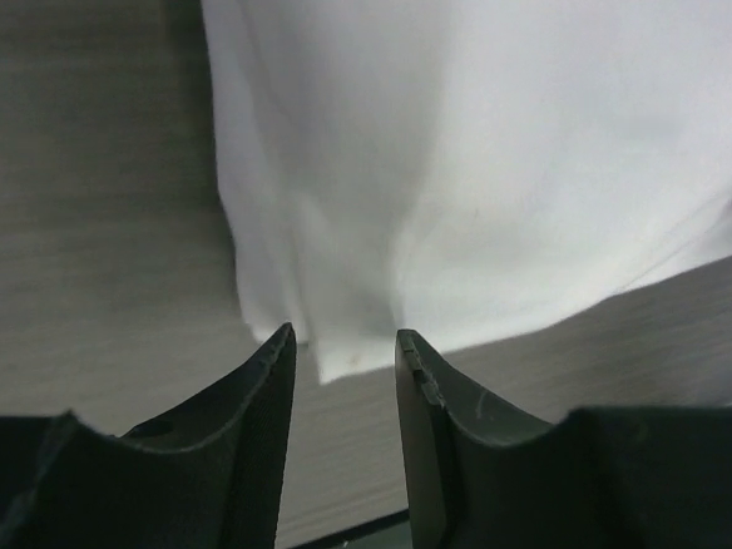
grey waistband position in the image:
No grey waistband in this image
the spot at pixel column 107, row 347 depth from viewpoint:
15 cm
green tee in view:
Nope
camera depth of the white cloth located at column 484, row 161:
15 cm
range to the spot at pixel column 297, row 222:
14 cm
